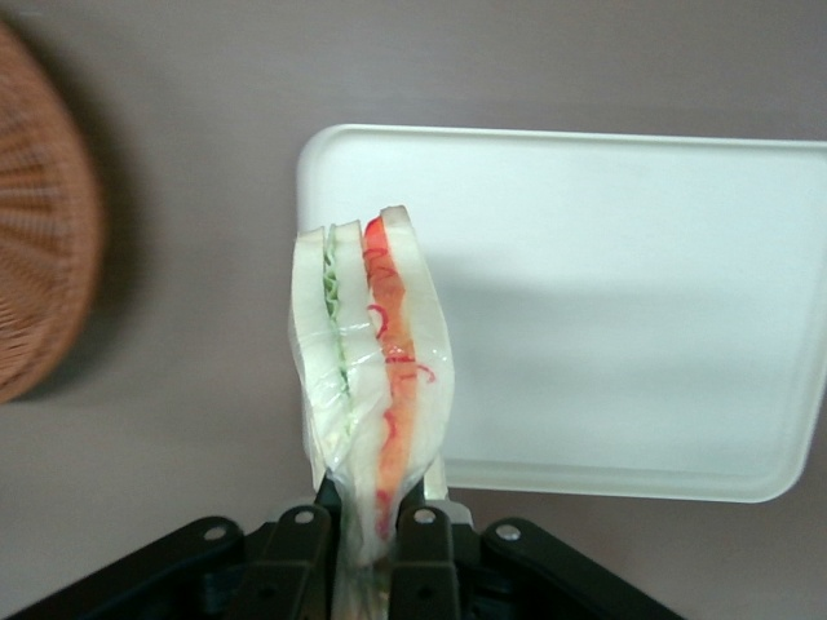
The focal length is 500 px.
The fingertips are 21.4cm off the tabletop.
